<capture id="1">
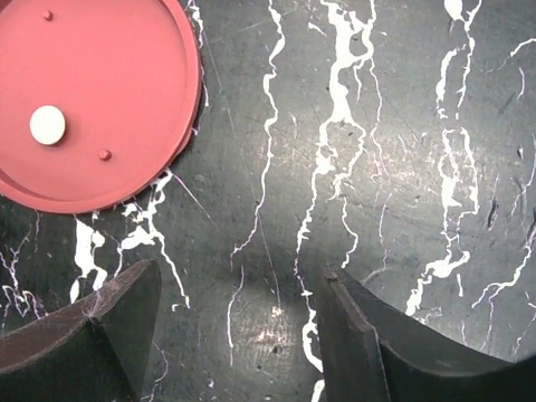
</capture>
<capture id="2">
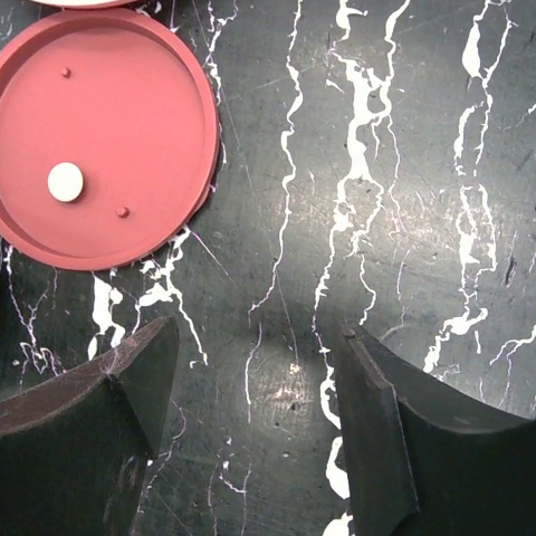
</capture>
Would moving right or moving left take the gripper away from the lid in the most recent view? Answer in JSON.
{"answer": "right"}

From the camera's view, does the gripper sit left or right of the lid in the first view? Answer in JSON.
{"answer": "right"}

